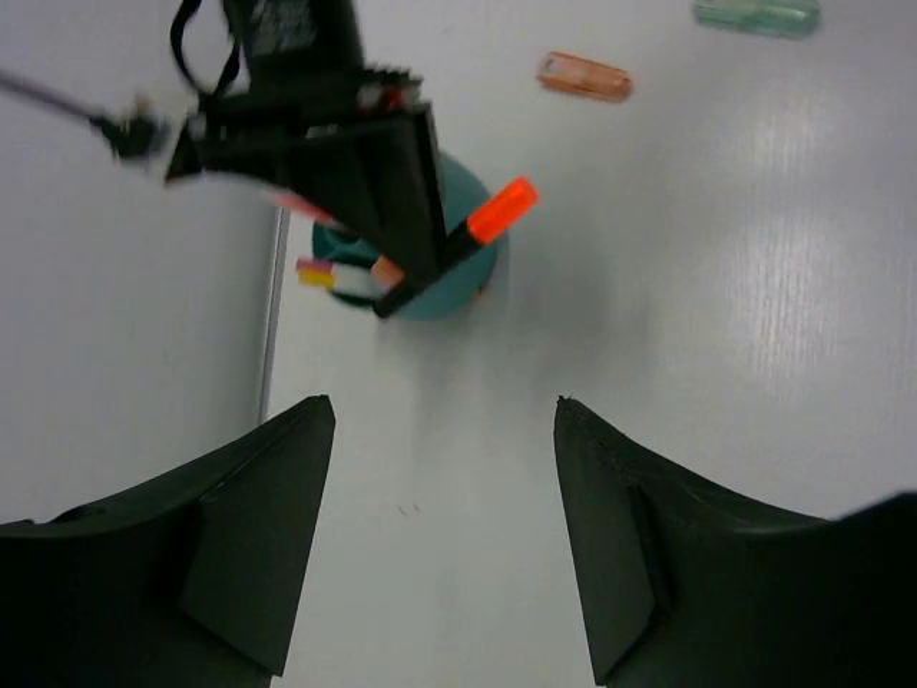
<question>How far must you still advance to be level with the orange-capped marker seen at [510, 204] in inches? Return JSON.</question>
<answer>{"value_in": 5.9}</answer>
<question>can u tell if the orange-capped marker seen at [510, 204] is left or right of gripper
Return JSON.</question>
<answer>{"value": "right"}</answer>
